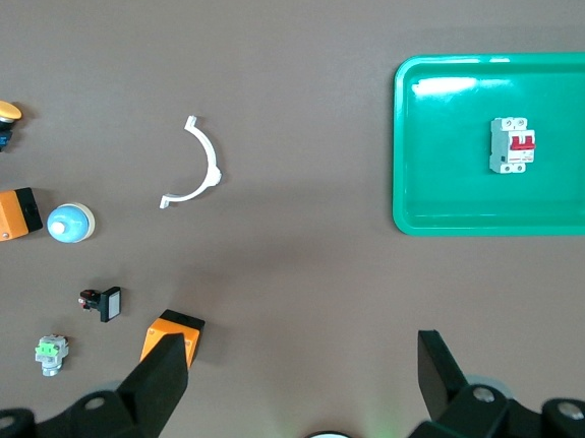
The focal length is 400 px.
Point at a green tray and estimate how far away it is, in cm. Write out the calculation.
Location: (573, 97)
Endpoints: (512, 54), (512, 235)
Apparent size = 235 - 54 = 181 px
Real size ~ 26.3 cm
Depth = focal length * real size / apparent size = 400 * 26.3 / 181 = 58.1 cm
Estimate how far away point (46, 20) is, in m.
0.584
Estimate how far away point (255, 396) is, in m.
0.686
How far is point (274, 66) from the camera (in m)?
0.585
